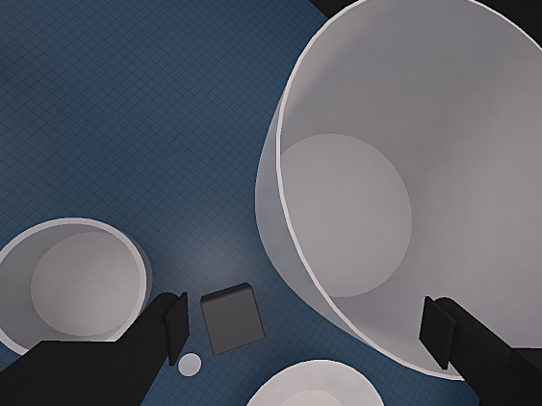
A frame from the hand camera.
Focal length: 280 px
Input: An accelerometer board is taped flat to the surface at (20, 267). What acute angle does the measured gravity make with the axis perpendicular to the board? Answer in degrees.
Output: 85 degrees
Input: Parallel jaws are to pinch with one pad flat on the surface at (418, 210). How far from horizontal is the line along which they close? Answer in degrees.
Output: 14 degrees
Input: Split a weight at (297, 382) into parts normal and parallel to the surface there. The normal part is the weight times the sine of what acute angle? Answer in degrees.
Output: 60 degrees
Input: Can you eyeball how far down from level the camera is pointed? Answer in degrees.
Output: 74 degrees
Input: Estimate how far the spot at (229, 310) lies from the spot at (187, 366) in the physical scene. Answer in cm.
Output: 7.9 cm
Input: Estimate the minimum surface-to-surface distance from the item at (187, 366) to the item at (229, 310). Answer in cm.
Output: 1.8 cm
